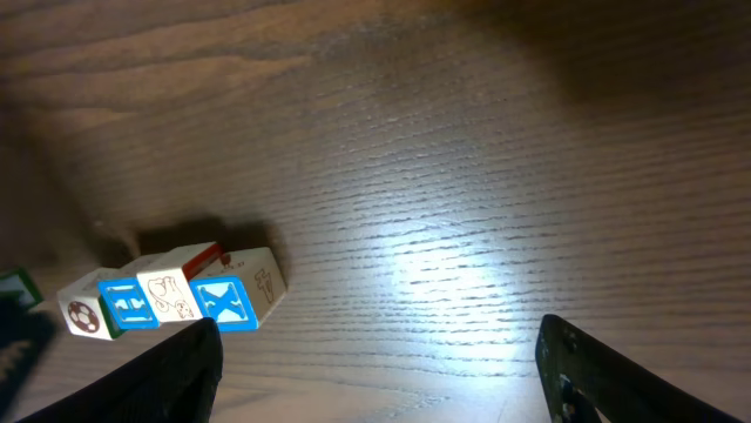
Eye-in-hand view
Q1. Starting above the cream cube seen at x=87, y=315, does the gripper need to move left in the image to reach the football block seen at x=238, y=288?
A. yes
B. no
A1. B

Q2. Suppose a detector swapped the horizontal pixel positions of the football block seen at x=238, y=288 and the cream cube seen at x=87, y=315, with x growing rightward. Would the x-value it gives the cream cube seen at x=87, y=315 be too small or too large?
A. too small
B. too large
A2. B

